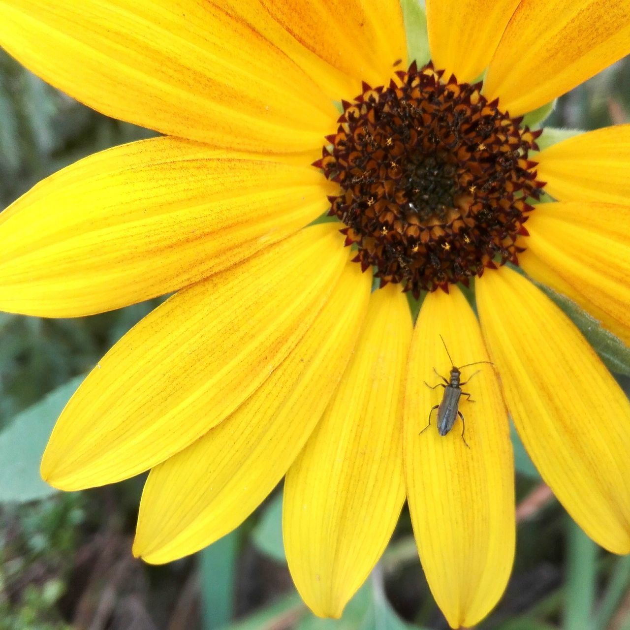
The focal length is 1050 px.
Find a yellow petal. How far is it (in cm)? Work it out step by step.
Position in the image: (351, 467)
Edges: (315, 614), (396, 288)
Size in pixels = sqrt((396 - 315)^2 + (614 - 288)^2) = 336 px
Real size: about 3.5 cm
Depth = focal length * real size / size in pixels = 1050 * 3.5 / 336 = 10.9 cm
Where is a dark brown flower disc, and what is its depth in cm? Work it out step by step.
Position in the image: (431, 180)
Edges: (380, 87), (480, 274)
Size in pixels = sqrt((480 - 380)^2 + (274 - 87)^2) = 212 px
Real size: about 2.4 cm
Depth = focal length * real size / size in pixels = 1050 * 2.4 / 212 = 11.9 cm
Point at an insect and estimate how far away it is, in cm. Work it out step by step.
Position in the image: (450, 397)
Edges: (443, 337), (444, 434)
Size in pixels = sqrt((444 - 443)^2 + (434 - 337)^2) = 97 px
Real size: about 1.0 cm
Depth = focal length * real size / size in pixels = 1050 * 1.0 / 97 = 10.8 cm
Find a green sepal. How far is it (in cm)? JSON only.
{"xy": [555, 136], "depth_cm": 11.2}
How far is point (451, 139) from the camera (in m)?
0.116
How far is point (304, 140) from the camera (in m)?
0.113
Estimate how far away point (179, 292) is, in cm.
10.7
